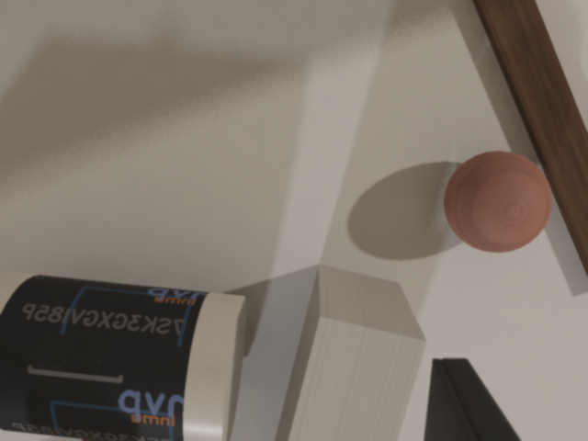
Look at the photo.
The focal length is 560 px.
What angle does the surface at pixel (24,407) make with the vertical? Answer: 78 deg.
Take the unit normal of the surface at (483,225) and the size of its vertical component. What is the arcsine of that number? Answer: 55 deg.
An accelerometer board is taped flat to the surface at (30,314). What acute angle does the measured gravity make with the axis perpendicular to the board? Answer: 53 deg.
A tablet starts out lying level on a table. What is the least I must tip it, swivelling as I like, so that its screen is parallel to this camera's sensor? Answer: 12 deg.
